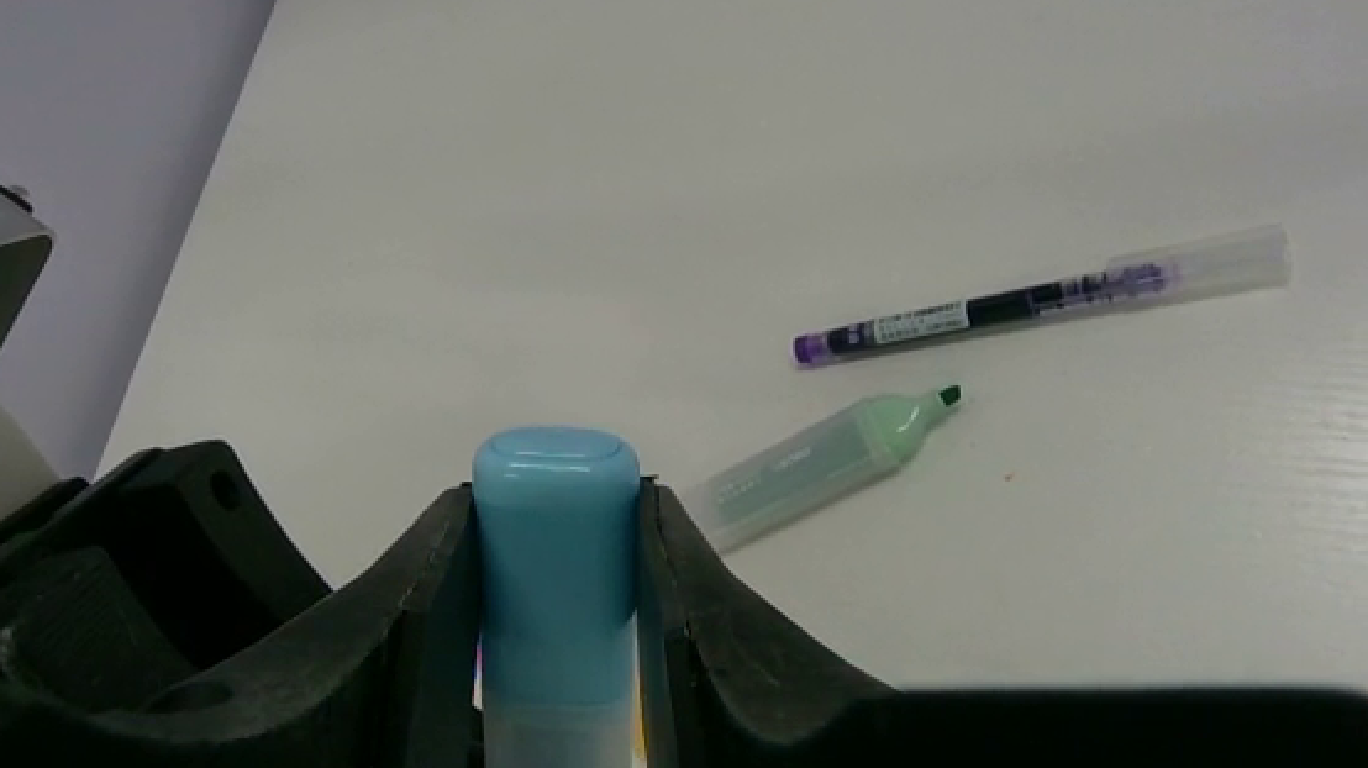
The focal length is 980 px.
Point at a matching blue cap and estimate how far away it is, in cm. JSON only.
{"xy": [554, 487], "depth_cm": 13.0}
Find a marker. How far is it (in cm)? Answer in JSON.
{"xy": [1240, 260], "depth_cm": 25.9}
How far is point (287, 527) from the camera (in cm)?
46.5
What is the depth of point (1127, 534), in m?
0.259
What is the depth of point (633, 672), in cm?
14.7
